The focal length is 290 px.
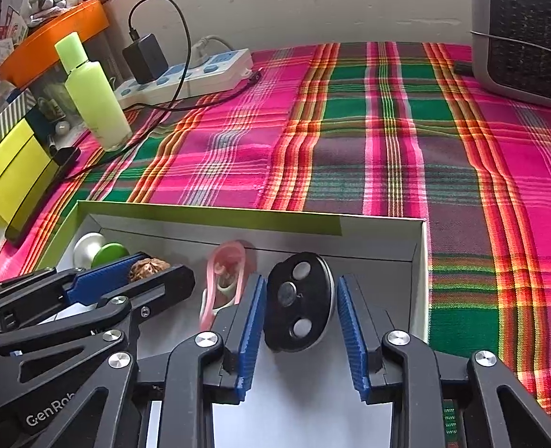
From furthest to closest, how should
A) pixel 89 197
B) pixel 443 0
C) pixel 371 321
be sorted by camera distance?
pixel 443 0 → pixel 89 197 → pixel 371 321

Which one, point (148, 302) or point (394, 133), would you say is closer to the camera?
point (148, 302)

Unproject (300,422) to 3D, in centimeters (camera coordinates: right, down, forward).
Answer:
(0.9, 8.7, 10.7)

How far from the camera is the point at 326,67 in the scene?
0.30 meters

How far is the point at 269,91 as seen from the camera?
0.962 feet

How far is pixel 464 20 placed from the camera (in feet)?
1.00

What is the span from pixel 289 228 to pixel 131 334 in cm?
8.6

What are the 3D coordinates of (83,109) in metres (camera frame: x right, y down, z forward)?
(-0.226, -0.128, 0.269)

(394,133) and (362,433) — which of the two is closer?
(362,433)

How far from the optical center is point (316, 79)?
0.28 meters

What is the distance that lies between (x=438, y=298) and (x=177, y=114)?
1.054 feet

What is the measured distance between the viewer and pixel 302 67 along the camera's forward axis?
1.035ft

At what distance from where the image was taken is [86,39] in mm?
386

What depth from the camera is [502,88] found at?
18.9 centimetres

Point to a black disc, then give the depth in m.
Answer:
[298,302], 0.119 m

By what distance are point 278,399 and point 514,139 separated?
0.24m

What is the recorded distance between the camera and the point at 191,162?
0.24 m

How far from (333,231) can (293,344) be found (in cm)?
5.4

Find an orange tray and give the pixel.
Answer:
(57,37)
